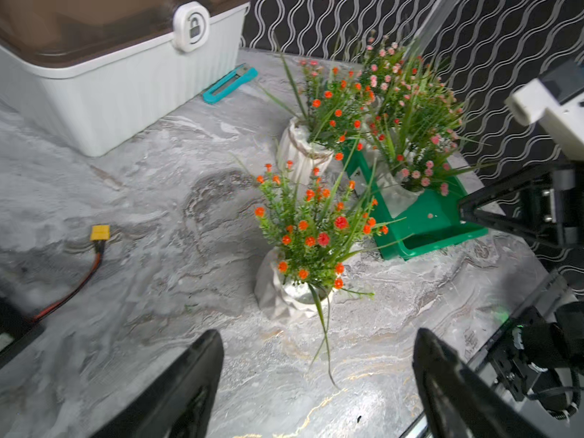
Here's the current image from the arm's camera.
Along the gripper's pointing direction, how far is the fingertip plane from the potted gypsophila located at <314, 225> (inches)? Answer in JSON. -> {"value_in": 4.6}
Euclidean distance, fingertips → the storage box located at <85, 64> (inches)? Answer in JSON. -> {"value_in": 12.0}
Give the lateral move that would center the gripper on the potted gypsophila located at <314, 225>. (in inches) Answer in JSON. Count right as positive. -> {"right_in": -0.2}
